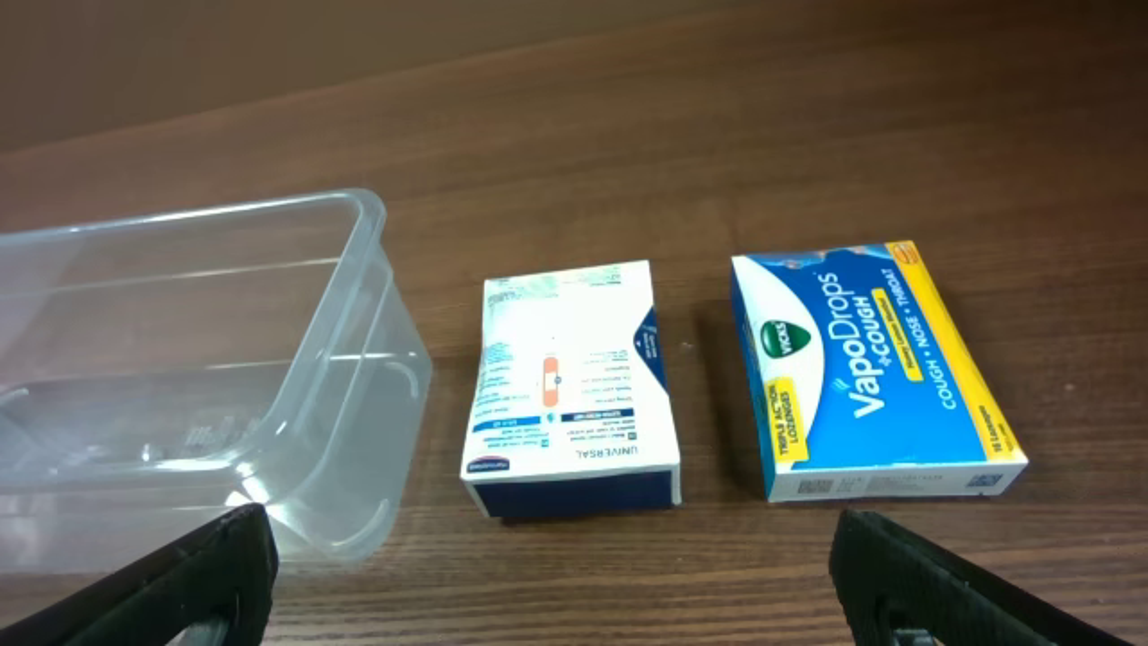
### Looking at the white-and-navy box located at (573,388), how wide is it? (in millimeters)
76 millimeters

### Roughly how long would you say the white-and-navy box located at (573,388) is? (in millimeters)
109 millimeters

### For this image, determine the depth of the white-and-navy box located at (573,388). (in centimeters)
22.8 centimeters

